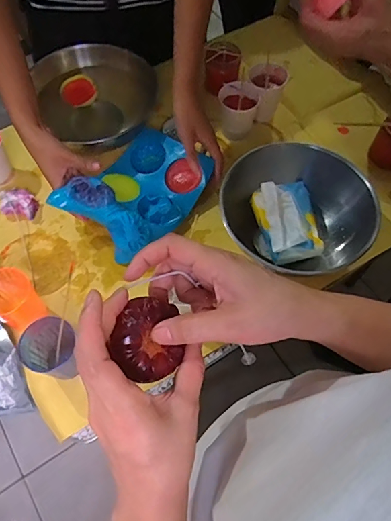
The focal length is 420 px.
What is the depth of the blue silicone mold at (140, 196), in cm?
70.5
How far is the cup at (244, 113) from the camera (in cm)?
79.9
